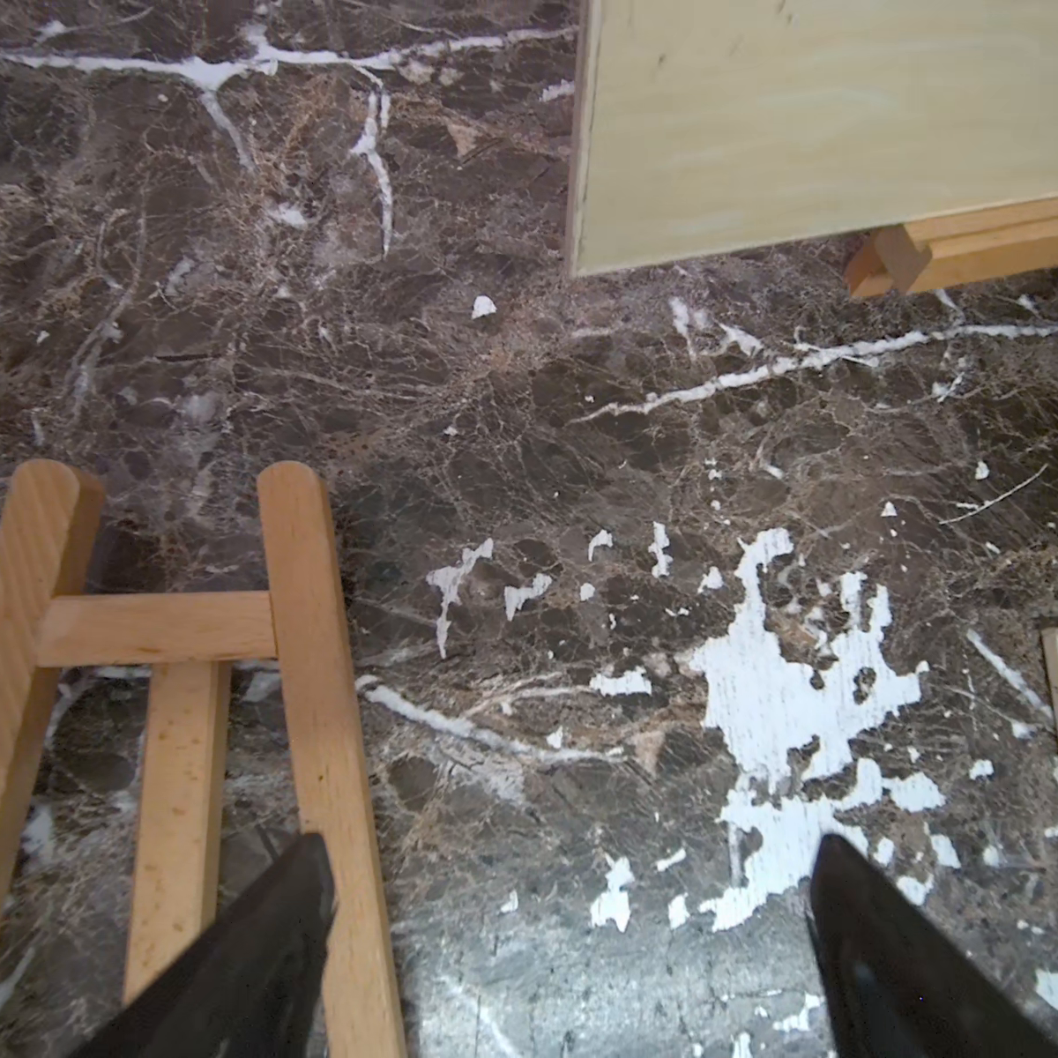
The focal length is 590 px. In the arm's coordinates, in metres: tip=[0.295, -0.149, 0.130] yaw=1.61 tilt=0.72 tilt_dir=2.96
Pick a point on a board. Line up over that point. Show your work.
Board: at (767, 119)
Spot straight below the gripper: (506, 759)
Offset right in the picture ≈ 0.061 m
Offset up in the picture ≈ 0.165 m
Picture right, in the arm's axes = (cos(yaw), sin(yaw)) = (cos(1.61), sin(1.61)) = (-0.039, 0.999)
Picture up, in the arm's axes = (-sin(yaw), cos(yaw)) = (-0.999, -0.039)
Move = offset right × picture right + offset up × picture up = 0.061 × (-0.039, 0.999) + 0.165 × (-0.999, -0.039) = (-0.167, 0.055) m
New position = tip + move = (0.295, -0.149) + (-0.167, 0.055) = (0.128, -0.094) m
Length of the move = √((-0.167)² + 0.055²) = 0.176 m
Lined up before moving (within 0.02 m)? 0.176 ≥ 0.02, so no
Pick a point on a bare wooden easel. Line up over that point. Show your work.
Bare wooden easel: at (44, 629)
Spot straight below the gripper: (506, 759)
Offset right in the picture ≈ -0.134 m
Offset up in the picture ≈ 0.040 m
Picture right, in the arm's axes = (cos(yaw), sin(yaw)) = (cos(1.61), sin(1.61)) = (-0.039, 0.999)
Picture up, in the arm's axes = (-sin(yaw), cos(yaw)) = (-0.999, -0.039)
Move = offset right × picture right + offset up × picture up = -0.134 × (-0.039, 0.999) + 0.040 × (-0.999, -0.039) = (-0.035, -0.135) m
New position = tip + move = (0.295, -0.149) + (-0.035, -0.135) = (0.260, -0.284) m
Length of the move = √((-0.035)² + (-0.135)²) = 0.139 m
Lined up before moving (within 0.02 m)? 0.139 ≥ 0.02, so no
